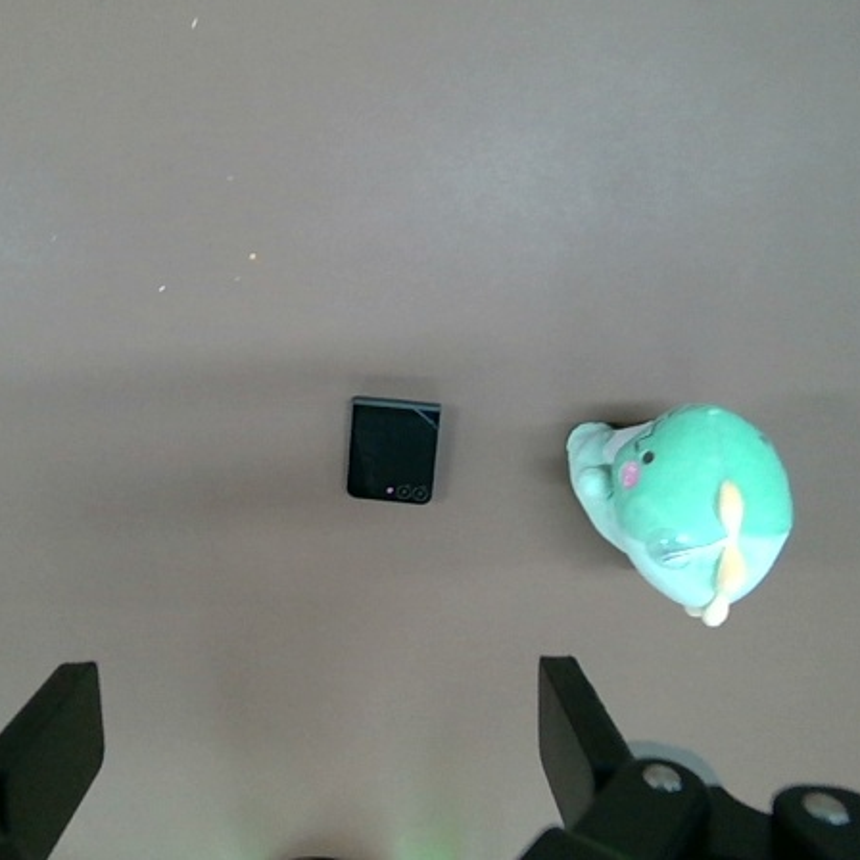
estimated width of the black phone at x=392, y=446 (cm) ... 7.0
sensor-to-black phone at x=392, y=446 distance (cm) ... 60.5
